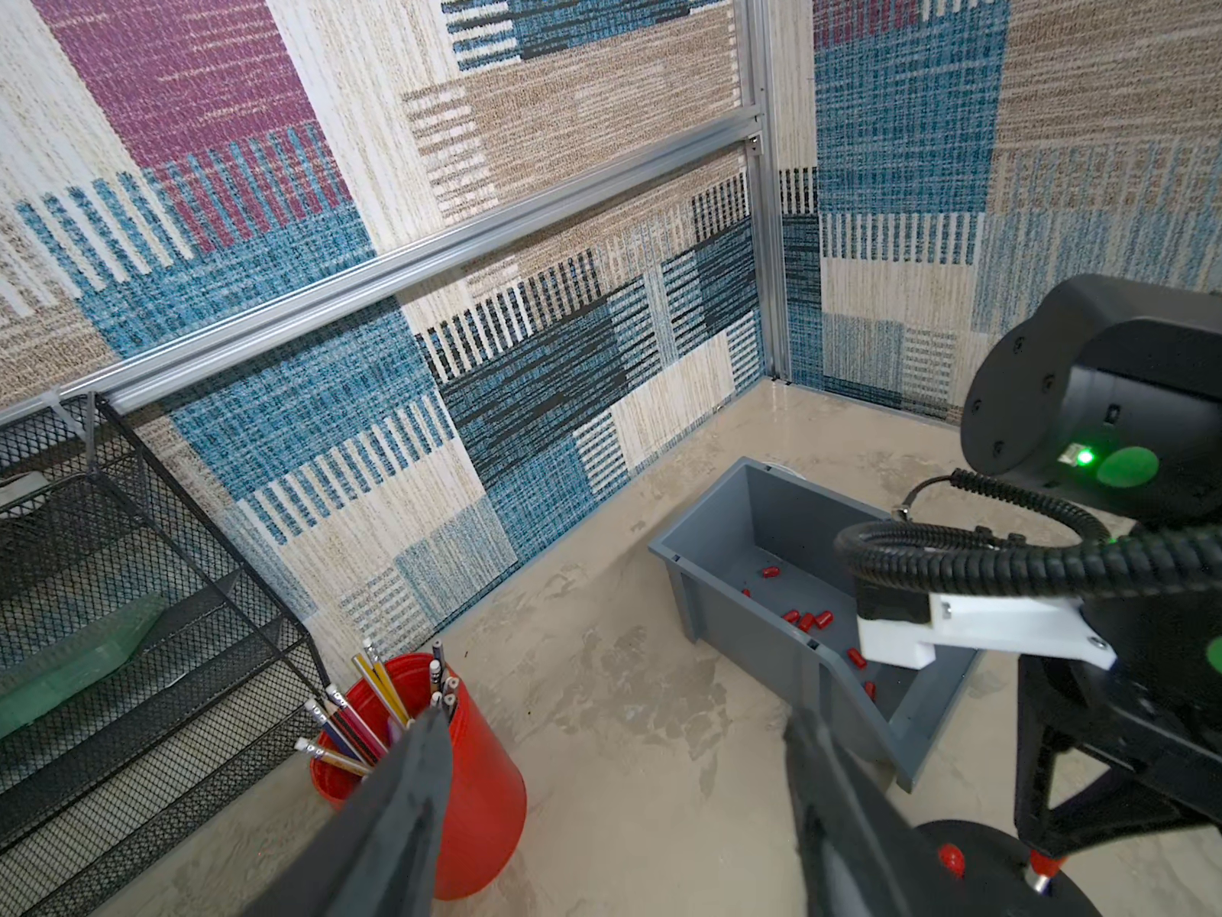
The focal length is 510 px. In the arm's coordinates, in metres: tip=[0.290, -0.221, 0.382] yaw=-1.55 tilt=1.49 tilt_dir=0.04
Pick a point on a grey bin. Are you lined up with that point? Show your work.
Grey bin: at (707, 516)
Where the gripper would land if it went straight down: below the picture
Gap right in the picture ~ 0.024 m
Gap up in the picture ~ 0.362 m
Picture right, in the arm's axes = (cos(yaw), sin(yaw)) = (cos(-1.55), sin(-1.55)) = (0.021, -1.000)
Picture up, in the arm's axes = (-sin(yaw), cos(yaw)) = (1.000, 0.021)
Move = gap right * picture right + gap up * picture up = 0.024 * (0.021, -1.000) + 0.362 * (1.000, 0.021) = (0.363, -0.016) m
New position = tip + move = (0.290, -0.221) + (0.363, -0.016) = (0.653, -0.237) m
Length of the move = sqrt(0.363**2 + (-0.016)**2) = 0.363 m
Lined up (within 0.02 m)? 0.363 >= 0.02, so no
